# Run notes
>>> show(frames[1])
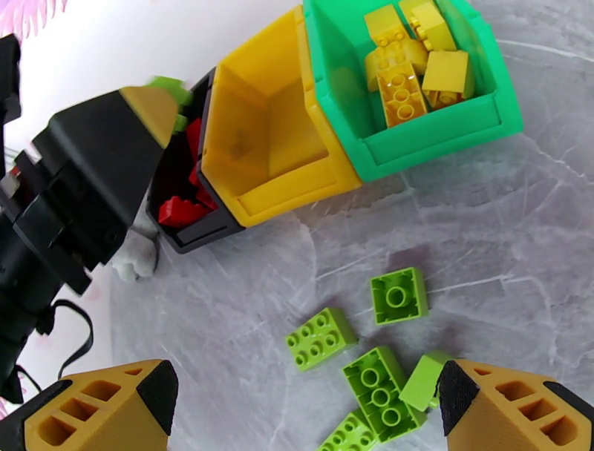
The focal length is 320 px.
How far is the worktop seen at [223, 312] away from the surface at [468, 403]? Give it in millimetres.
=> 286 mm
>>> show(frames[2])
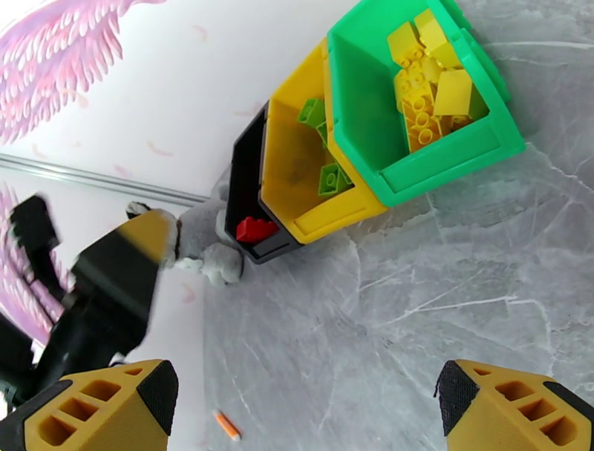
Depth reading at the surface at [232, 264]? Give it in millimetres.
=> 531 mm
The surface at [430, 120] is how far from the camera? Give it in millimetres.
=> 218 mm
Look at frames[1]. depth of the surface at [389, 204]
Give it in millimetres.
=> 229 mm
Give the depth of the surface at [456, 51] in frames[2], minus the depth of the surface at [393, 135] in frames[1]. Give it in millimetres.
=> -50 mm
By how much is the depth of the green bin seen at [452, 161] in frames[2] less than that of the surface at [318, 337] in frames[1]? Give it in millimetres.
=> 38 mm
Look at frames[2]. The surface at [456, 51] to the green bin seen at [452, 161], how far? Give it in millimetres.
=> 72 mm
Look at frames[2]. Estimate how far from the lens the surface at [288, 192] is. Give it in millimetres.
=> 329 mm
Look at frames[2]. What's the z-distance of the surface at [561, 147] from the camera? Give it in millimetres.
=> 142 mm
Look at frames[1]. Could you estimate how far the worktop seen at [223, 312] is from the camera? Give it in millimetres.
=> 320 mm
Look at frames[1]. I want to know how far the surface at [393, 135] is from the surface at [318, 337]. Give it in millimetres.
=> 150 mm
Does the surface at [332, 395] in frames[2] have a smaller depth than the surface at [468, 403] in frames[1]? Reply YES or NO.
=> NO
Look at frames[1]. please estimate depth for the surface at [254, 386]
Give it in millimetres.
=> 269 mm
